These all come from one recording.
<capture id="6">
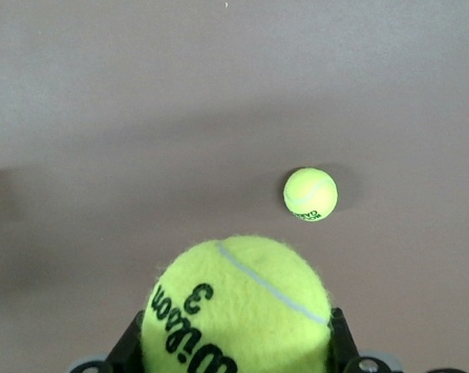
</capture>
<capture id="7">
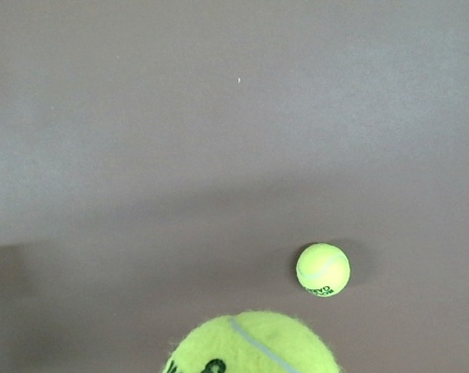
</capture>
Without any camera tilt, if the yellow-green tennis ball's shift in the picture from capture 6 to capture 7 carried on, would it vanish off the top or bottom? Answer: bottom
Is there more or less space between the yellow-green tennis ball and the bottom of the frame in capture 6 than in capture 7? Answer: more
